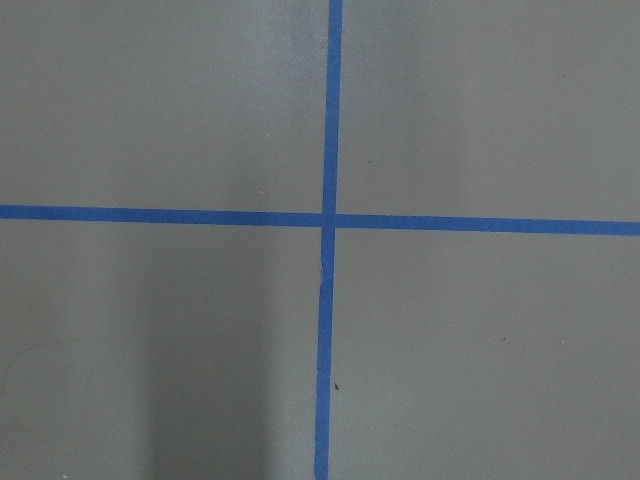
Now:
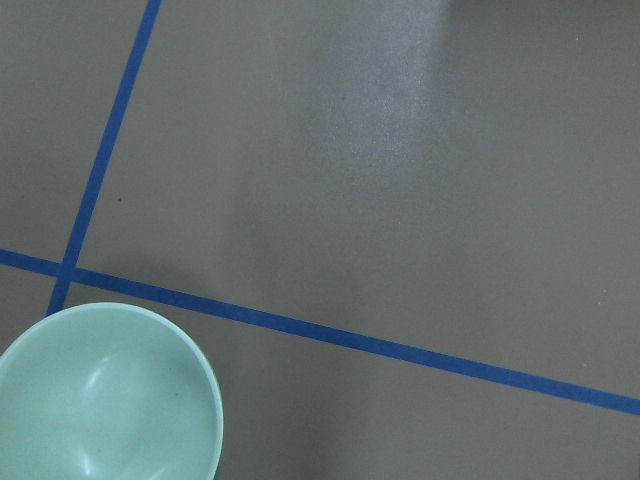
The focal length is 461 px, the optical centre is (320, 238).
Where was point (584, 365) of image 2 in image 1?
[267, 193]
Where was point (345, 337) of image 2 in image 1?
[48, 211]
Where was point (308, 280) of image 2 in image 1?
[6, 167]
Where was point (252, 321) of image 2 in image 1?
out of view
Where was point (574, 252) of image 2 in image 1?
[246, 94]
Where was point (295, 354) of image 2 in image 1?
[6, 235]
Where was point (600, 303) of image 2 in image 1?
[275, 136]
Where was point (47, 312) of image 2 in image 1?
out of view
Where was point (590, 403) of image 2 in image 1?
[276, 225]
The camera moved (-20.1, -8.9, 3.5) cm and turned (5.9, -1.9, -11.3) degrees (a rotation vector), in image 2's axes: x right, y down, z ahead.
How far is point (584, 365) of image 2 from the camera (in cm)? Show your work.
Same point in image 1: (267, 193)
Lens distortion: small
With the camera's turn undone = (267, 193) rotated by (-5.9, 1.9, 11.3) degrees = (288, 232)
Disparity in x = 288 - 584 = -296 px
Pixels from centre = 288 - 320 = -32 px
Depth = (focal length * move right - pixels from centre * move ahead) / disparity = (461 * (-20.1) - (-32) * 3.5) / (-296) = (-9266.1 - (-112)) / (-296) = -9154.1 / (-296) = 30.9 cm
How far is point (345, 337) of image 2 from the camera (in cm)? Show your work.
Same point in image 1: (48, 211)
Lens distortion: small
With the camera's turn undone = (48, 211) rotated by (-5.9, 1.9, 11.3) degrees = (75, 208)
Disparity in x = 75 - 345 = -270 px
Pixels from centre = 75 - 320 = -245 px
Depth = (focal length * move right - pixels from centre * move ahead) / disparity = (461 * (-20.1) - (-245) * 3.5) / (-270) = (-9266.1 - (-857.5)) / (-270) = -8408.6 / (-270) = 31.1 cm
